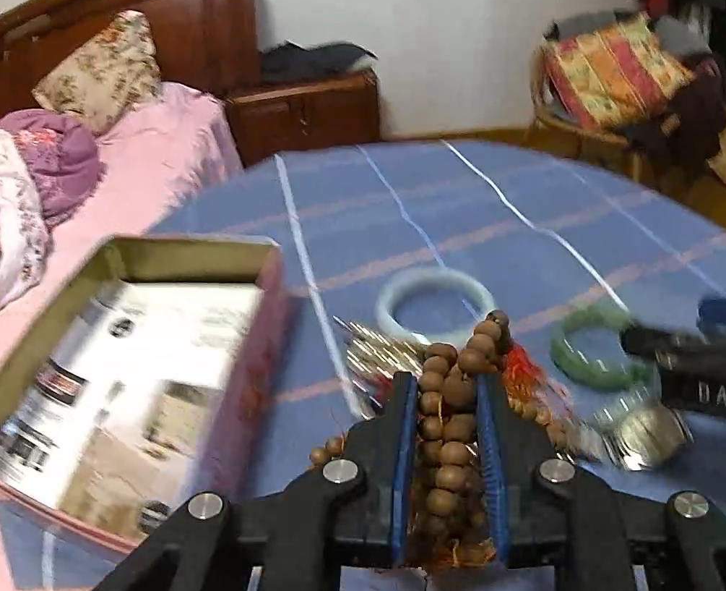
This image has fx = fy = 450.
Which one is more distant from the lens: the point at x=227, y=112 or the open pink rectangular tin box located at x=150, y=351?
The farther one is the point at x=227, y=112.
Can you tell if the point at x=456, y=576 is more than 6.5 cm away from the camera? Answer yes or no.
Yes
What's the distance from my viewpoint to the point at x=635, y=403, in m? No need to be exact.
That's 0.20 m.
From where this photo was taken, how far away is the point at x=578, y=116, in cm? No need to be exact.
I'd say 110 cm.
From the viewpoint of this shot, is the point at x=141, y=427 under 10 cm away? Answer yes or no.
No
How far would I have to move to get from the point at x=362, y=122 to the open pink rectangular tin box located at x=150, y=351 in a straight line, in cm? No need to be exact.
It comes to 135 cm.
